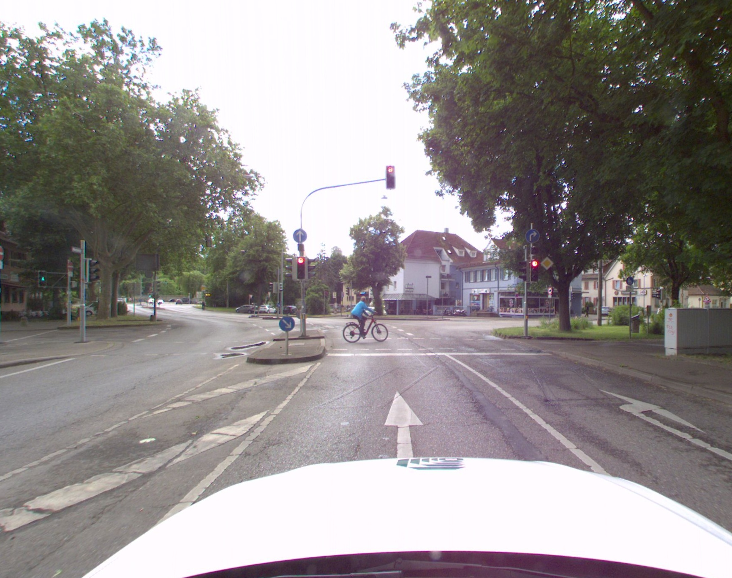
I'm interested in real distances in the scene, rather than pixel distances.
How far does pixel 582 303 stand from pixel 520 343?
58656 mm

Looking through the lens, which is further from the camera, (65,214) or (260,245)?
(260,245)

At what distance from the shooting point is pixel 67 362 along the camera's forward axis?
1235 cm

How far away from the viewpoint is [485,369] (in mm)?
8974

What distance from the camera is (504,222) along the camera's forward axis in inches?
961

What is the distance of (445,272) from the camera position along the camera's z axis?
6711 centimetres

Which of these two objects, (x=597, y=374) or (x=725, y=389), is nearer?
(x=725, y=389)

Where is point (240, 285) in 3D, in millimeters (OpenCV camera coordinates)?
(-23082, -584, 81881)

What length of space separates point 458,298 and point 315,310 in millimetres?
27028

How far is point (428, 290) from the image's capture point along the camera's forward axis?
213ft

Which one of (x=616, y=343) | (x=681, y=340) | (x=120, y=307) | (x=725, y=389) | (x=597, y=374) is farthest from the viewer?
(x=120, y=307)

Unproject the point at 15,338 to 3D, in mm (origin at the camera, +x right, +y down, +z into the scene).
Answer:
(-16437, 2373, 22183)

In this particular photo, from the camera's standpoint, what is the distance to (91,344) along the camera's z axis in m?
17.5

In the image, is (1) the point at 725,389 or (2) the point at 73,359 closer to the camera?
(1) the point at 725,389

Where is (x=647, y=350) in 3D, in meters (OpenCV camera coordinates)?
(9.42, 2.01, 12.42)

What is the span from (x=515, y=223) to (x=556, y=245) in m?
3.85

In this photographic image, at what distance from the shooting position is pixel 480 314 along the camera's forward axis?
54.1 metres

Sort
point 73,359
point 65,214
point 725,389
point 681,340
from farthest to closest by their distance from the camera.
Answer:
point 65,214, point 73,359, point 681,340, point 725,389

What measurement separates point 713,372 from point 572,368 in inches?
106

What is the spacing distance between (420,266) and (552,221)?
43.8m

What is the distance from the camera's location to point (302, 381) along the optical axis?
26.7ft

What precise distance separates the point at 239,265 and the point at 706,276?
2737 inches

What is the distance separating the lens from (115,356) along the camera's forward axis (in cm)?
1362
